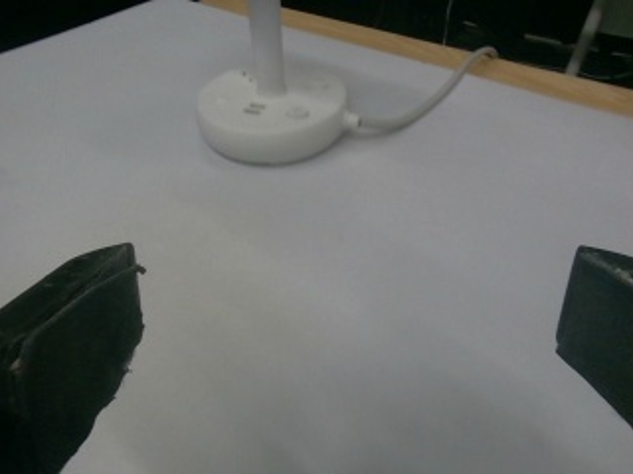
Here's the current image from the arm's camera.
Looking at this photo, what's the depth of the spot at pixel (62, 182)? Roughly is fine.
302mm
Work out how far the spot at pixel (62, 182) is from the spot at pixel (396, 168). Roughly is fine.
240mm
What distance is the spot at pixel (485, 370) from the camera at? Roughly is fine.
199mm
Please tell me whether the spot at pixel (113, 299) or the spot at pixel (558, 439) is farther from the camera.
the spot at pixel (558, 439)
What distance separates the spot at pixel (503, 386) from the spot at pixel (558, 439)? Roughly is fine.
28mm
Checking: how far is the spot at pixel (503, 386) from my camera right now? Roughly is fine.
194mm
